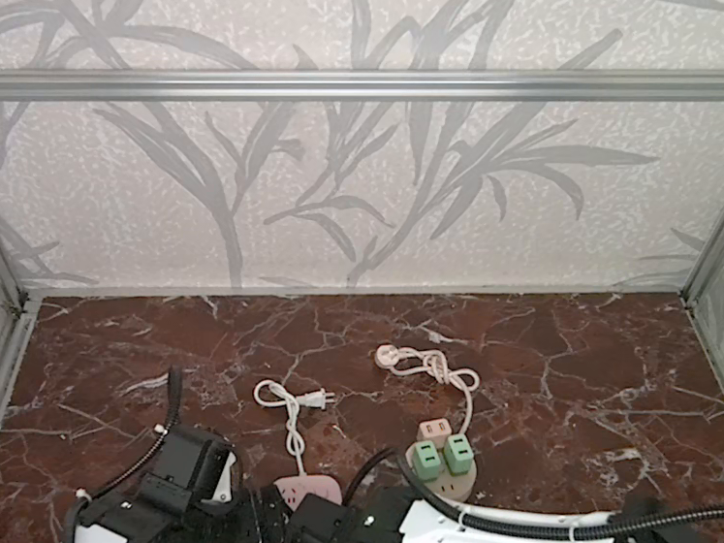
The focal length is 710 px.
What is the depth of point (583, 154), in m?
1.08
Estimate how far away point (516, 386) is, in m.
1.12
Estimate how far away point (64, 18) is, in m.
0.92
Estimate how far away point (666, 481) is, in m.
1.01
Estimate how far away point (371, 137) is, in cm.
105.7
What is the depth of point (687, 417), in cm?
108.4
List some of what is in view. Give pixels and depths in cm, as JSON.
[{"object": "beige power strip cable", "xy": [398, 359], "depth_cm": 112.6}]
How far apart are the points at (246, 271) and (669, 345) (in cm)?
72.0
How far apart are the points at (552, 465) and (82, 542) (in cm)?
69.1
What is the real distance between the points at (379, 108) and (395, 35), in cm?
10.5
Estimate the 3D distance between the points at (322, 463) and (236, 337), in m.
0.28
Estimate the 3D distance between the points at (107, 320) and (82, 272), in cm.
10.8
